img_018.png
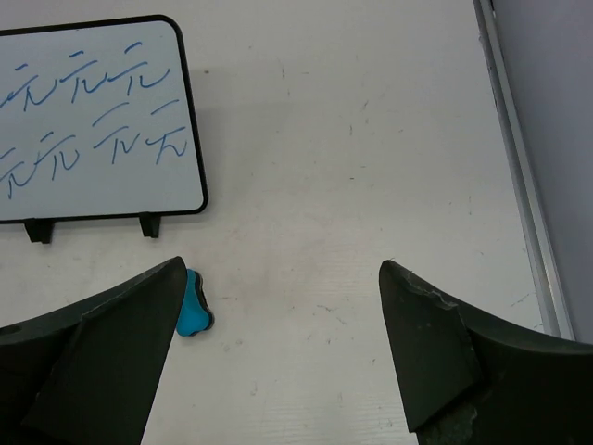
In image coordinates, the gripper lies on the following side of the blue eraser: right.
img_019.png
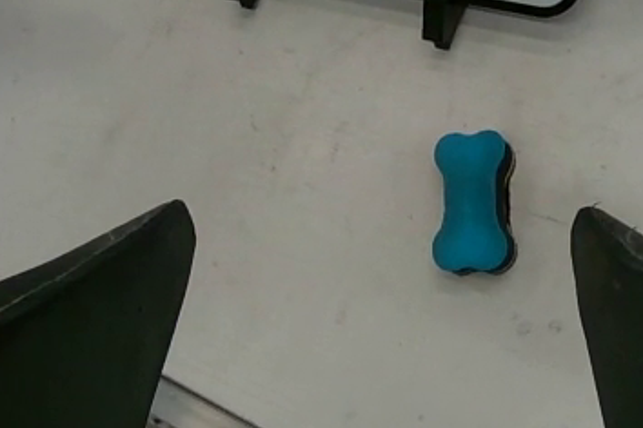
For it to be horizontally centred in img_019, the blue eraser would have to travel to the left.
